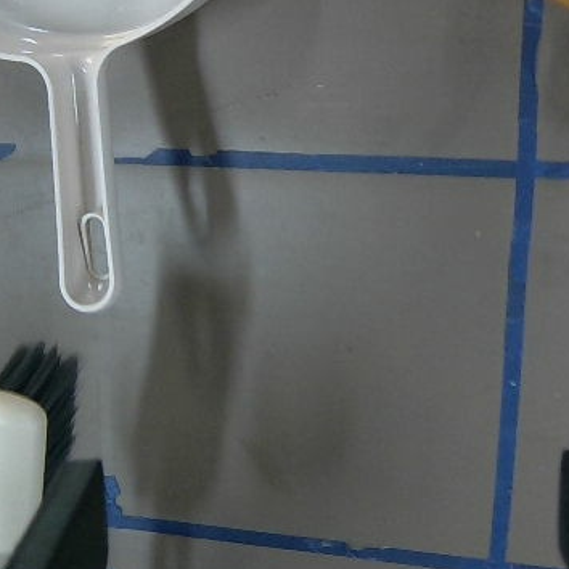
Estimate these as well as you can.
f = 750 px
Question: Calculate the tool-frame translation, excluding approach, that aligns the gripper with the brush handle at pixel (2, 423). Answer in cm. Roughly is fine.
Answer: Left 14 cm and down 6 cm

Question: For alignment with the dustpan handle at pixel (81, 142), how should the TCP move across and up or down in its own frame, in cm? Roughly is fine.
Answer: Left 11 cm and up 6 cm

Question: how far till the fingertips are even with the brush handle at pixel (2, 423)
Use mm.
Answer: Roughly 177 mm

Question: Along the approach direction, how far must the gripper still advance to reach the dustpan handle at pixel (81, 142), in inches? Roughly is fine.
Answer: Roughly 9 in

